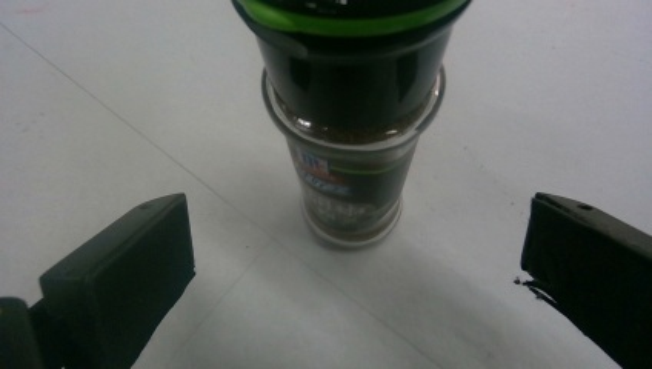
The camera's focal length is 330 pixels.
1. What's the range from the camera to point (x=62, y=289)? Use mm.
55 millimetres.
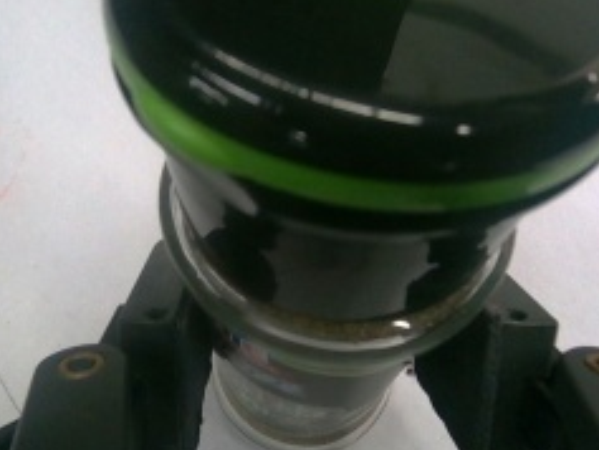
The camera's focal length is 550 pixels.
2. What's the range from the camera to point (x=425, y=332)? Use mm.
59 millimetres.
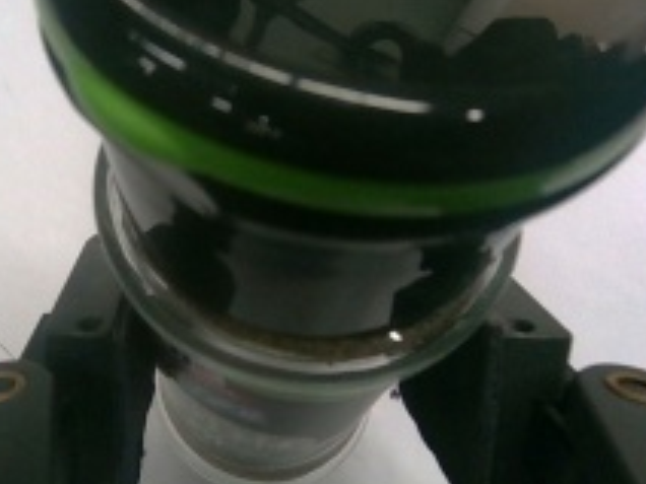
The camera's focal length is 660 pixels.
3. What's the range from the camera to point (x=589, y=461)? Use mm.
66 millimetres.
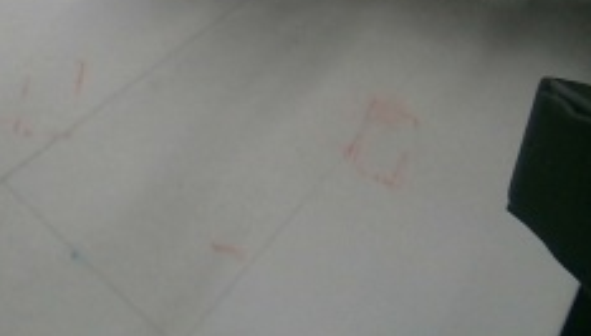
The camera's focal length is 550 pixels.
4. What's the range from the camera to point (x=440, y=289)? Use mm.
230 millimetres.
